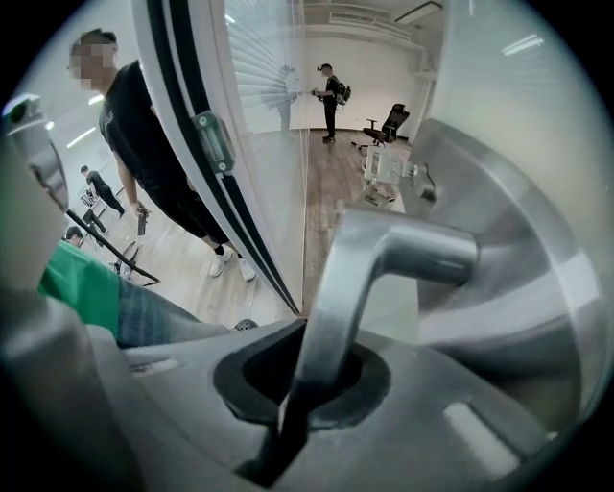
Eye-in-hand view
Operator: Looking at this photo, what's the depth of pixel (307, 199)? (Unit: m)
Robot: Approx. 1.687 m.
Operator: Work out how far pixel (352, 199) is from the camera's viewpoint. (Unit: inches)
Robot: Approx. 65.7 in.
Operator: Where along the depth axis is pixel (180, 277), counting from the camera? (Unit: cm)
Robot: Approx. 115.9 cm.
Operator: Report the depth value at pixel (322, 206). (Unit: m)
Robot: Approx. 1.610 m.
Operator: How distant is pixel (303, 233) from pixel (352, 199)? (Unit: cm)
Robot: Approx. 78.8 cm.
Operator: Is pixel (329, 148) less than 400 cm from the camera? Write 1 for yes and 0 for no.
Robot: 1
